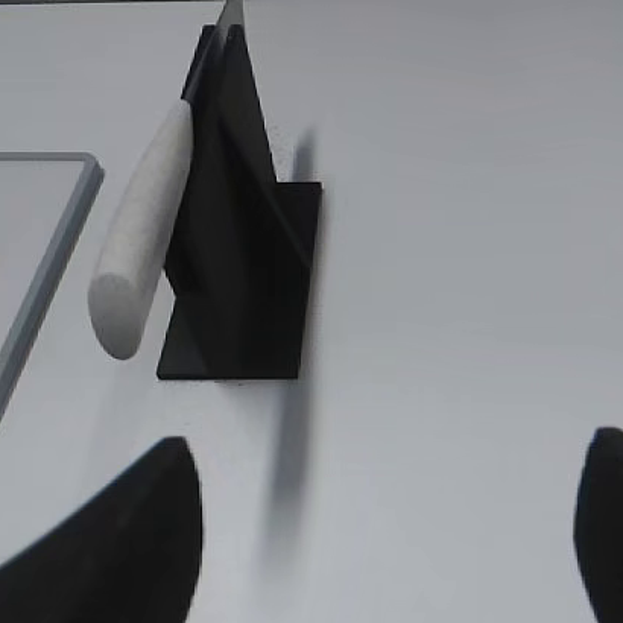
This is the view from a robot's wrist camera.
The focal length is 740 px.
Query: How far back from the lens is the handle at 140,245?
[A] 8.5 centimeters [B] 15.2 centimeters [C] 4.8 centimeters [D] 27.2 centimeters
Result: [D]
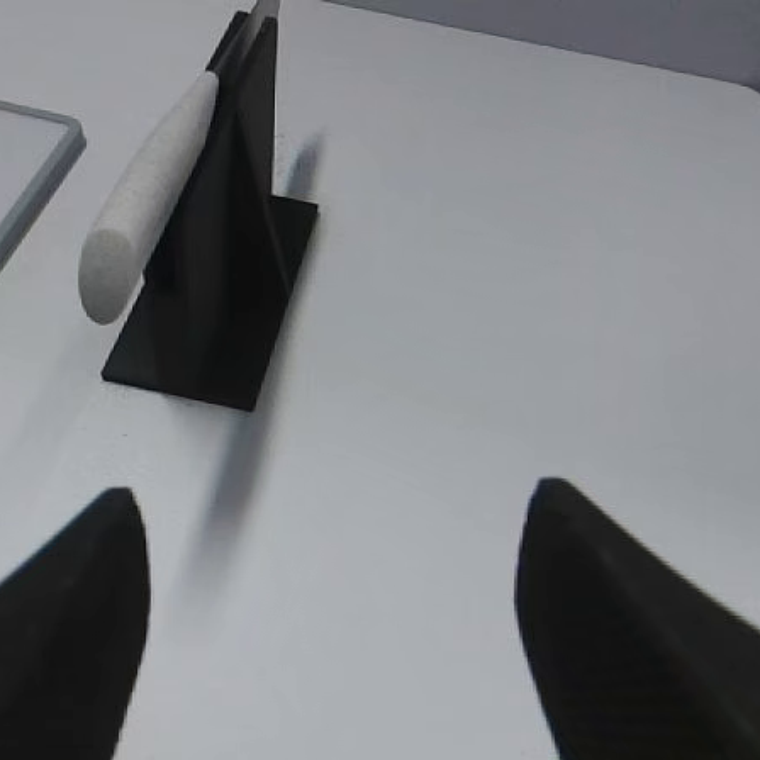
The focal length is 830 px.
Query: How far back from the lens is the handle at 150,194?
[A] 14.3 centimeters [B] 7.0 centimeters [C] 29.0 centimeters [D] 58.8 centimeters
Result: [C]
